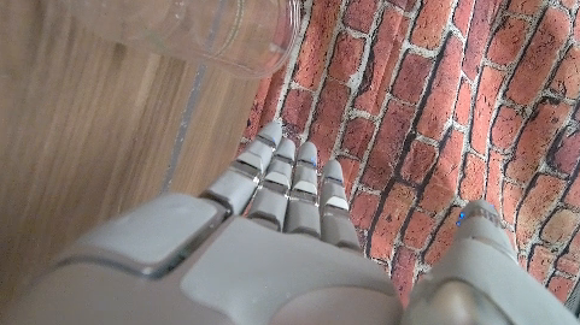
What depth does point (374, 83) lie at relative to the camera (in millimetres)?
537

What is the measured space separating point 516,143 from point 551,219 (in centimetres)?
19.6

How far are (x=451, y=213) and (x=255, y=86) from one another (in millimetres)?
485

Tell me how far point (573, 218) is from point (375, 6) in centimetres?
64.5

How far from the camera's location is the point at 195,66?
0.966 ft

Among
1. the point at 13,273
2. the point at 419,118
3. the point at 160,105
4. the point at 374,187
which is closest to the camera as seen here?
the point at 13,273

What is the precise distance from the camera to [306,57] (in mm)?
576

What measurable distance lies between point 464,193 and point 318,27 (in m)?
0.45

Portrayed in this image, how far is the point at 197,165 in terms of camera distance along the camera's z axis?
15.15 inches

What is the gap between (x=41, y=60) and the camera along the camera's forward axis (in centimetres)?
14.9

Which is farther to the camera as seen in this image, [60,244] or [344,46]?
[344,46]

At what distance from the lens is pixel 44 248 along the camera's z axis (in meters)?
0.19

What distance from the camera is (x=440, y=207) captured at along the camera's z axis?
0.55 m

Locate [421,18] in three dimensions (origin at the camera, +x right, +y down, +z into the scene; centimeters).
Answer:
(26.1, -26.2, 50.1)

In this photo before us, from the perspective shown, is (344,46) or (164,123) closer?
(164,123)

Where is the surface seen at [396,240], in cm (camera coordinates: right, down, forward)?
(26.0, 17.5, 61.4)

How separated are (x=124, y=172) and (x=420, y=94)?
1.649 feet

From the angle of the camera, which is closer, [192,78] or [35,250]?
[35,250]

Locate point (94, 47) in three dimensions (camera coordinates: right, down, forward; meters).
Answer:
(-0.109, -0.061, 0.175)

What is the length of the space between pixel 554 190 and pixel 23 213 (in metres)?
0.84

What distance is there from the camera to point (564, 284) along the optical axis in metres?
0.57

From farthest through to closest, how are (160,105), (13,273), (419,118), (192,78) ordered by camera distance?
(419,118) → (192,78) → (160,105) → (13,273)

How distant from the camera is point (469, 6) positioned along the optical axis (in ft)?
1.69
